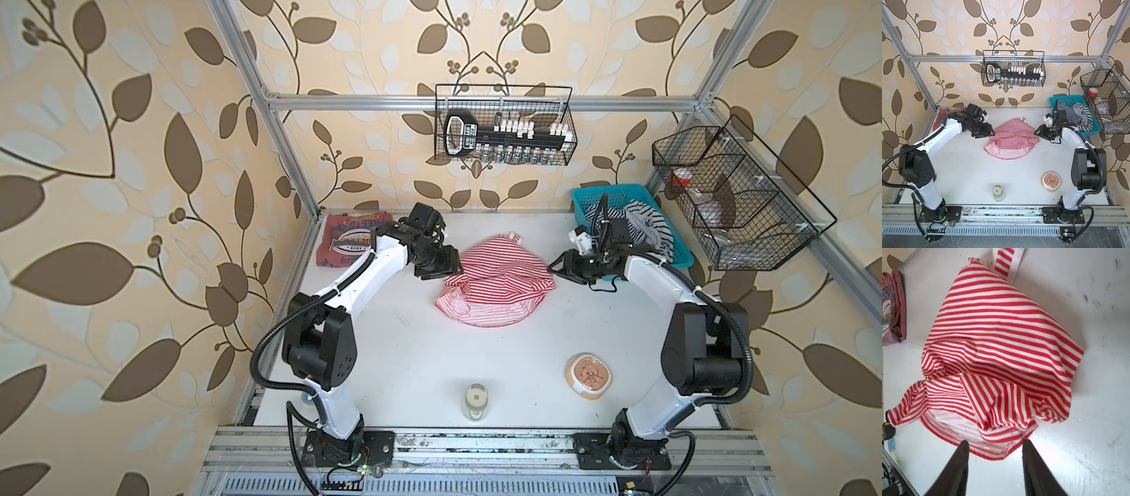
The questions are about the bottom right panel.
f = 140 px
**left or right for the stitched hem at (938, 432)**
left

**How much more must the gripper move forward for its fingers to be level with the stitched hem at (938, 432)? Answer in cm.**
15.5

